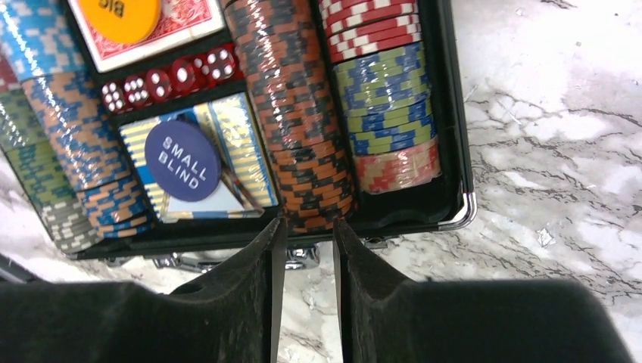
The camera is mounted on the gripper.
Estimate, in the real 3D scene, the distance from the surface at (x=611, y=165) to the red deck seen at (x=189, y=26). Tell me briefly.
They're about 22.3 cm apart.
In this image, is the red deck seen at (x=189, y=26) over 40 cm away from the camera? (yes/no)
no
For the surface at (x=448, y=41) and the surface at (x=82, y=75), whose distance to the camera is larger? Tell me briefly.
Looks like the surface at (x=82, y=75).
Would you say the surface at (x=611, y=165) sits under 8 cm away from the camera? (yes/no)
no
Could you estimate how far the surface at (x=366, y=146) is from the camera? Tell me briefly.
Its depth is about 14.5 cm.
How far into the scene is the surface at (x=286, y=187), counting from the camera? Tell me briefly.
16.3 cm, roughly.
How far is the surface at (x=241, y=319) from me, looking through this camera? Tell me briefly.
It's about 6.7 cm away.
